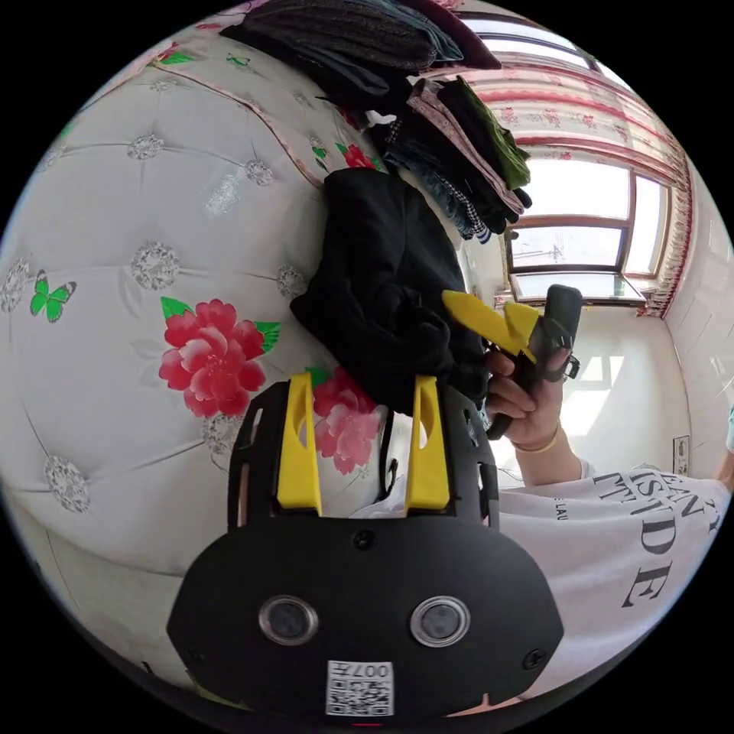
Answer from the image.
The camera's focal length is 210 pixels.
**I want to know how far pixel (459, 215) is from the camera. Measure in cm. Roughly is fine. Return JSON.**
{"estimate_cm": 50}

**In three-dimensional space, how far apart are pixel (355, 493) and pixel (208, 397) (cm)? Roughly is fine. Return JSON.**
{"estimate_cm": 23}

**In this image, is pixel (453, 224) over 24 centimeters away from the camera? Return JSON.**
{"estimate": true}

